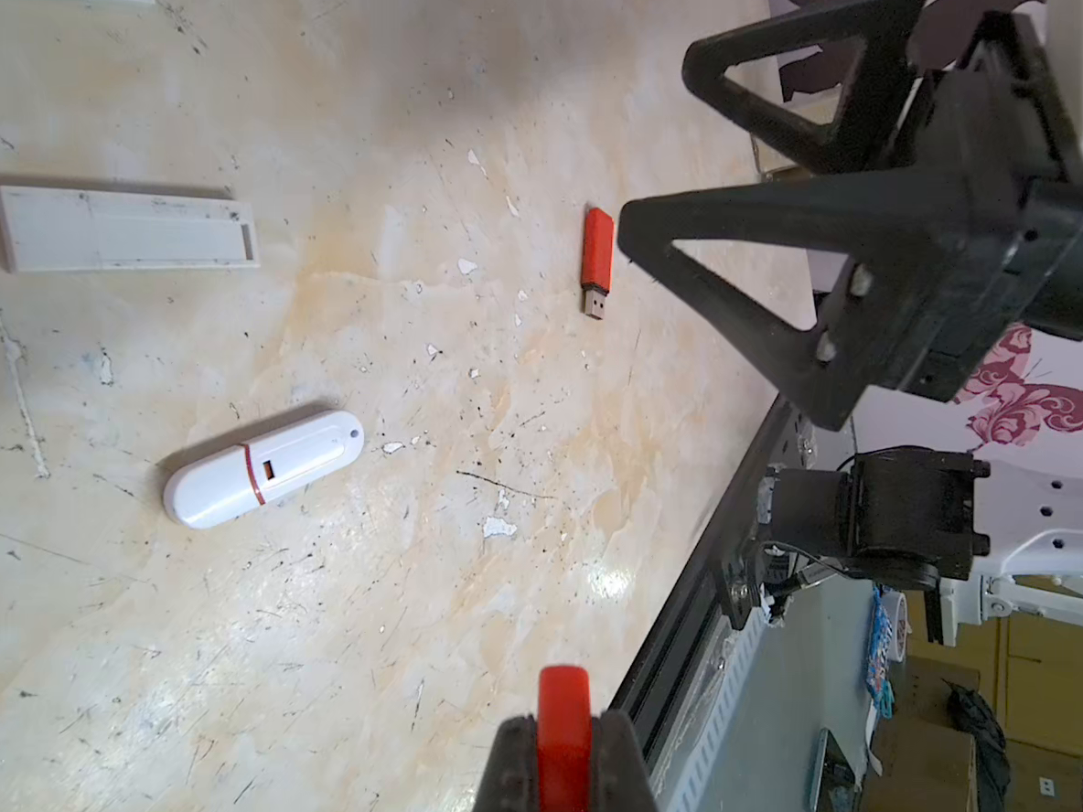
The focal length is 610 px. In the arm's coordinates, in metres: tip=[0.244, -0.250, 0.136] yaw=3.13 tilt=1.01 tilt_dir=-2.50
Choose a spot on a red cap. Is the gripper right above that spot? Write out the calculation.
Red cap: at (562, 698)
Going straight down, the gripper lands at: (205, 624)
Error right in the image ≈ 0.001 m
Error up in the image ≈ 0.008 m, ignoring height (the point only appears below the landing spot because of the viewpoint)
Image right, in the arm's axes = (cos(yaw), sin(yaw)) = (cos(3.13), sin(3.13)) = (-1.000, 0.012)
Image up, in the arm's axes = (-sin(yaw), cos(yaw)) = (-0.012, -1.000)
Move = error right * image right + error up * image up = 0.001 * (-1.000, 0.012) + 0.008 * (-0.012, -1.000) = (-0.001, -0.008) m
New position = tip + move = (0.244, -0.250) + (-0.001, -0.008) = (0.243, -0.258) m
Length of the move = sqrt((-0.001)^2 + (-0.008)^2) = 0.008 m
Lined up (within 0.02 m)? 0.008 < 0.02, so yes
